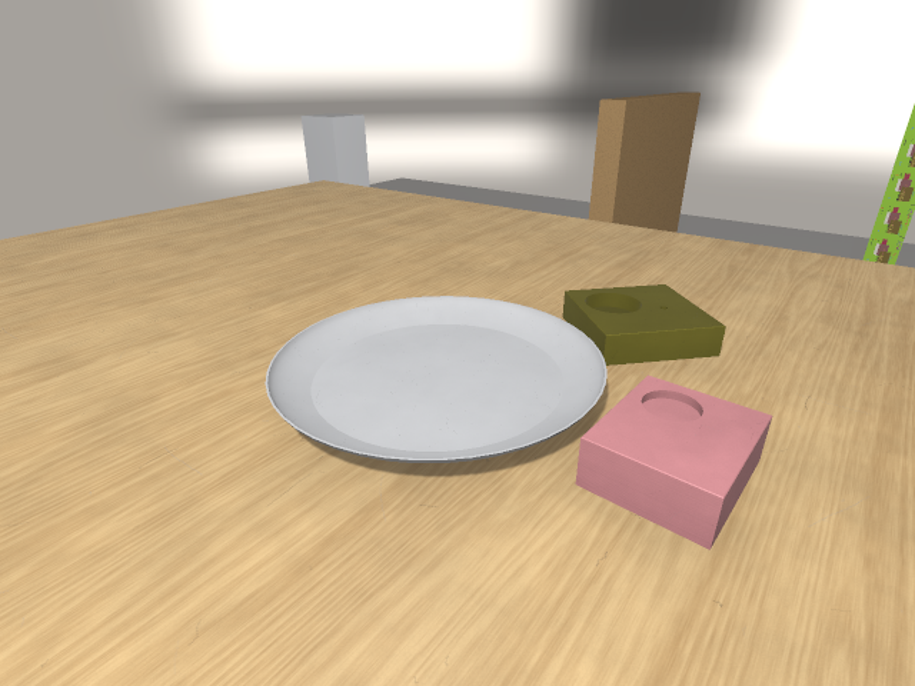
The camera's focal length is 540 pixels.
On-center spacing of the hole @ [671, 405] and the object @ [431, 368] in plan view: 16.7 cm
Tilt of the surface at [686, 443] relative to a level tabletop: 0°
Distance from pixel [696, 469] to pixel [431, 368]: 21.3 cm
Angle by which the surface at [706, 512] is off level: 90°
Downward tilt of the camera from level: 26°
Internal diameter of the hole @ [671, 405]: 3.5 cm
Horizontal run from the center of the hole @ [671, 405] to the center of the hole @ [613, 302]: 17.7 cm
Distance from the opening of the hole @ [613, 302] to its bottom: 1.4 cm
